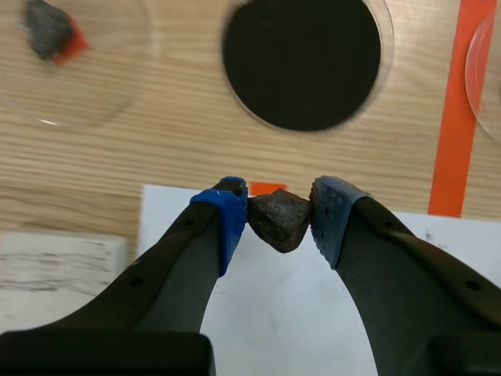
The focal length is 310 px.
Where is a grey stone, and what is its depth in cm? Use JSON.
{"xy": [48, 30], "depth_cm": 13.9}
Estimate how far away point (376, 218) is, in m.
0.100
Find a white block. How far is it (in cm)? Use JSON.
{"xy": [55, 267], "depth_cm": 15.2}
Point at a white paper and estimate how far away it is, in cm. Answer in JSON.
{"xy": [258, 313], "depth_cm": 17.2}
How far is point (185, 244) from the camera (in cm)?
9.0
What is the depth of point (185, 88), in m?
0.162
